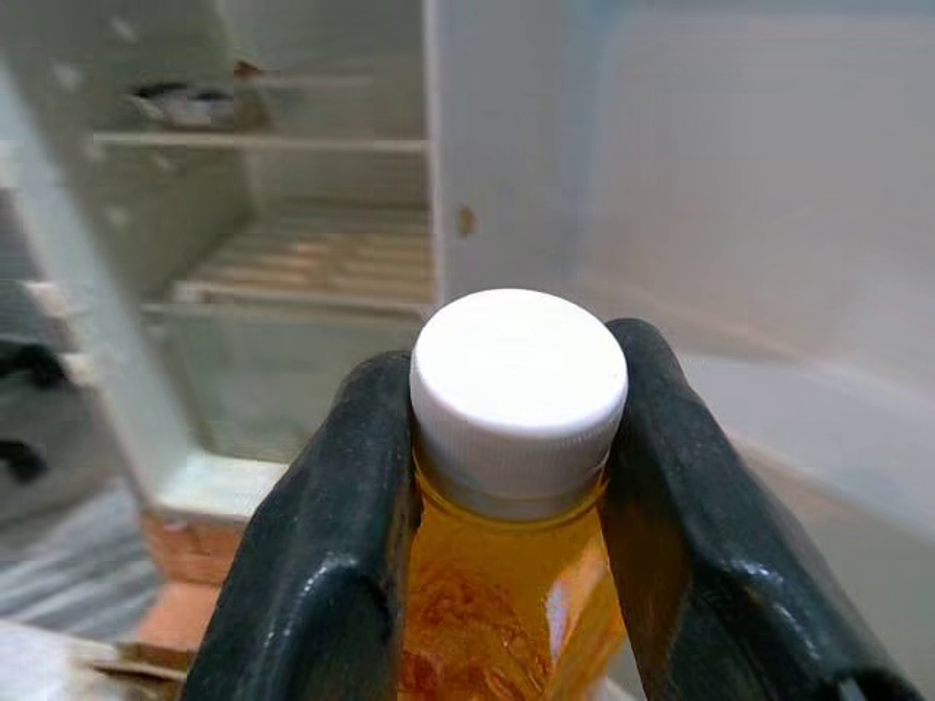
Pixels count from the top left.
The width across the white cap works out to 0.026 m.
